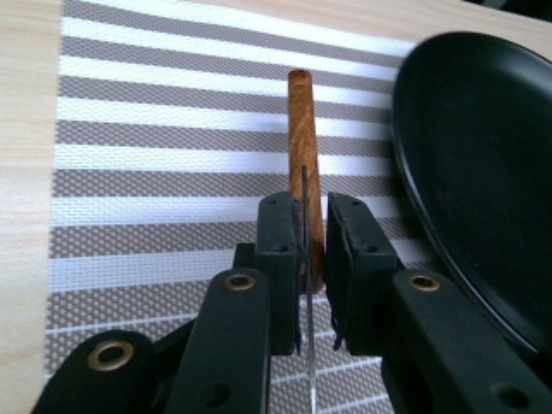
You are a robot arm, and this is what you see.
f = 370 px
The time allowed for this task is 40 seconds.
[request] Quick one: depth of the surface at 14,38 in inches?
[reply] Around 6.1 inches.
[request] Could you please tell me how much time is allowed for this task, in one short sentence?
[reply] The time allowed is 40 seconds.
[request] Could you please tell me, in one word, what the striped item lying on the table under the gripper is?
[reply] Placemat
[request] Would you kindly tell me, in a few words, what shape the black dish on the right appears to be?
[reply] Round, with a curved rim
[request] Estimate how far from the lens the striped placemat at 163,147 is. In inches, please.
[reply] Around 6.0 inches.
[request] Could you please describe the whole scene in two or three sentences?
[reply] A black gripper is positioned around a slender object with a brown wooden handle, above a grey-brown and white striped placemat. A round black plate sits on the right side. The placemat lies on a light wooden surface.
